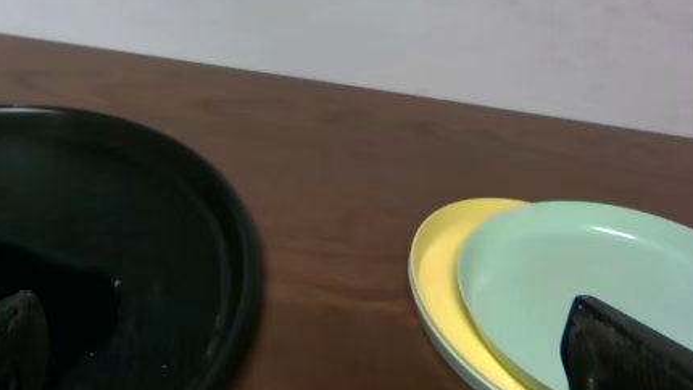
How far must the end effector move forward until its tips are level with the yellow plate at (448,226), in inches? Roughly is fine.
9
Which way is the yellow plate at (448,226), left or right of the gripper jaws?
right
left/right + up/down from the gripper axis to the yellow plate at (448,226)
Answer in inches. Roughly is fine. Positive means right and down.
(4, 5)
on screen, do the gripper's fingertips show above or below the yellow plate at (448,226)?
below
